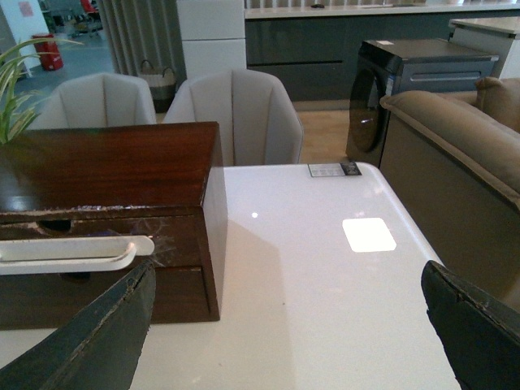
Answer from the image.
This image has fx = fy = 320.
Query: distance camera the handle at (87, 253)
A rough figure will do. Say it as you would aloud.
Result: Thirty-seven centimetres
Query: Is the handle at (87, 253) left or right of the robot hand?
Result: Left
